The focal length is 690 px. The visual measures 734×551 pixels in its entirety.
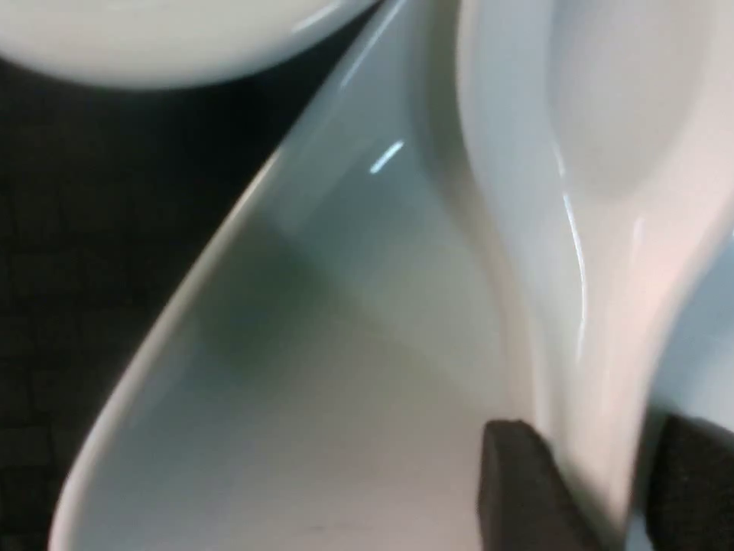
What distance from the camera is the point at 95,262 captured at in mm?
121

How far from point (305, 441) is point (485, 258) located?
0.049 m

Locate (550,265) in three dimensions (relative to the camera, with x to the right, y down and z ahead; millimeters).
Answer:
(32, -2, 123)

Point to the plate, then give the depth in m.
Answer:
[336, 344], 0.129 m

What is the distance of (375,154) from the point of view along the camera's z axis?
0.122 meters

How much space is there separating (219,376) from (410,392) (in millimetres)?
36

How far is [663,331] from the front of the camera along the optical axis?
123 mm

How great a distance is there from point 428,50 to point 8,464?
10.7 centimetres

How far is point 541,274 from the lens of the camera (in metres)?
0.123

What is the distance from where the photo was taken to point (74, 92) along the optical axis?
0.384 ft

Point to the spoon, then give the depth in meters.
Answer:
[626,114], 0.121 meters

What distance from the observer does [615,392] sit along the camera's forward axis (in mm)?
119

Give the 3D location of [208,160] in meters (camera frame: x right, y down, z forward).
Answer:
(-0.027, -0.020, 0.120)

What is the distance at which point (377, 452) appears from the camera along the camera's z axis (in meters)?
0.132

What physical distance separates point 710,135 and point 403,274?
0.186ft

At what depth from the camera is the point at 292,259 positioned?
12.5 cm
